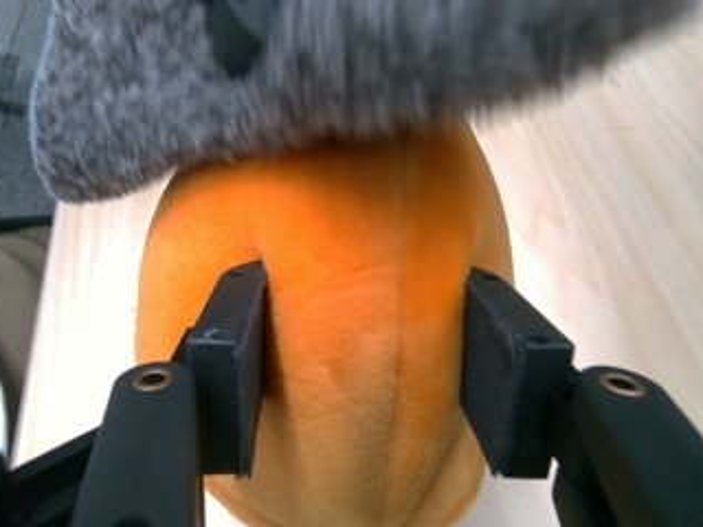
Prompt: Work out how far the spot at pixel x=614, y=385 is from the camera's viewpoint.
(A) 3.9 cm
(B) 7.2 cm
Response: B

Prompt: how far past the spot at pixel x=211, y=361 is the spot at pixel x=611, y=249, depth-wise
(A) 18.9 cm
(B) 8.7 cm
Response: A

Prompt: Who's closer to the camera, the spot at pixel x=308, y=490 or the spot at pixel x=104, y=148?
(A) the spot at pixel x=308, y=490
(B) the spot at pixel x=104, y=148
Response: A

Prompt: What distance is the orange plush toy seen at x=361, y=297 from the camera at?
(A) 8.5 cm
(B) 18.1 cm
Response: A

